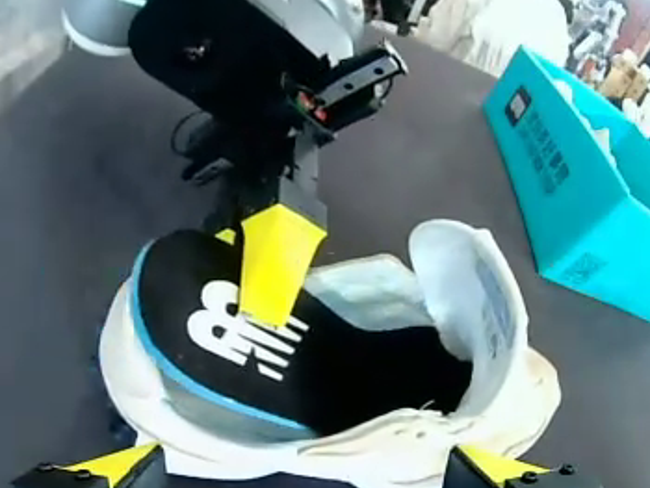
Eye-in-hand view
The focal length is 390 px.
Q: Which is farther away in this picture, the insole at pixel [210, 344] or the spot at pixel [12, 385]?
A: The spot at pixel [12, 385].
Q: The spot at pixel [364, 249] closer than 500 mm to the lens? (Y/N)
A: Y.
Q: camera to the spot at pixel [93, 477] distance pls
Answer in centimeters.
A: 6.5 cm.
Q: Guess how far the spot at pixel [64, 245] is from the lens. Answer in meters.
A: 0.253 m.
